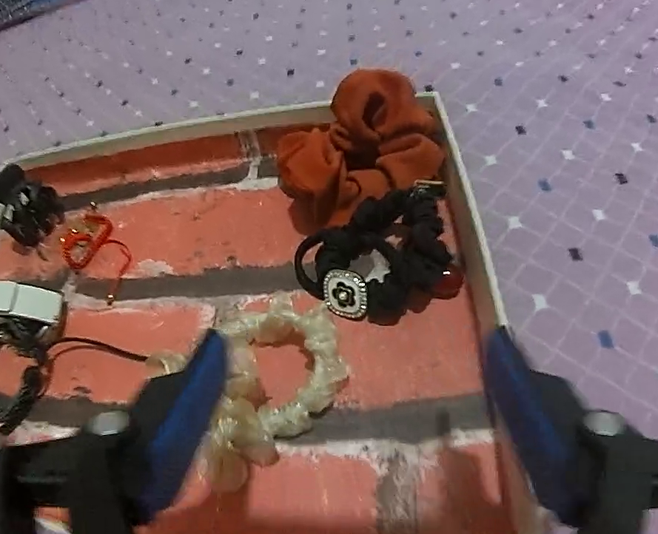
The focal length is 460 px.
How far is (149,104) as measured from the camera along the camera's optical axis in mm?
359

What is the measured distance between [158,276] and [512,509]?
0.21 metres

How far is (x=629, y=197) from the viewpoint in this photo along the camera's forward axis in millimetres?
223

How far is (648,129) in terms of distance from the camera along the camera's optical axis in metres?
0.25

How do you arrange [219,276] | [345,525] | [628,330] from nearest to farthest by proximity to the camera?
1. [345,525]
2. [628,330]
3. [219,276]

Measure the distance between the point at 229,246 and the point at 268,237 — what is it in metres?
0.02

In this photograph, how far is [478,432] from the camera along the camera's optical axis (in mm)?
170

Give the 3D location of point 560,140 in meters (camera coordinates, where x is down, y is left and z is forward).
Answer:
(-0.078, -0.149, 0.259)

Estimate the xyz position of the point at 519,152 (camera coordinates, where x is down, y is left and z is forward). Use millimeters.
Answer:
(-69, -118, 259)

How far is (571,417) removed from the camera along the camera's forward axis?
79 millimetres

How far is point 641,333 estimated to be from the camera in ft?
0.58

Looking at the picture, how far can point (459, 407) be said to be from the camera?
0.581 feet

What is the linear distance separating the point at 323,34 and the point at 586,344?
353 millimetres

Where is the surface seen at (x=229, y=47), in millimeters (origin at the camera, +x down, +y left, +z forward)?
(-212, 101, 403)

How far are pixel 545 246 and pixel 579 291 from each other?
0.03 m

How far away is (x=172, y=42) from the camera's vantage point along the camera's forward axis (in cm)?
43.8

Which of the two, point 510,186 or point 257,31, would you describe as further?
point 257,31

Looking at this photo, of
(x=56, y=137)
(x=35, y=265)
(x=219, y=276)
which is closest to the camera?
(x=219, y=276)

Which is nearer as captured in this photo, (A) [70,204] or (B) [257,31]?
(A) [70,204]

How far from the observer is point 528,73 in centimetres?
30.8

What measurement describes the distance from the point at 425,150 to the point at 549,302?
99 mm

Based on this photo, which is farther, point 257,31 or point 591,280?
point 257,31

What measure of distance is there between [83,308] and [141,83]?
0.836ft
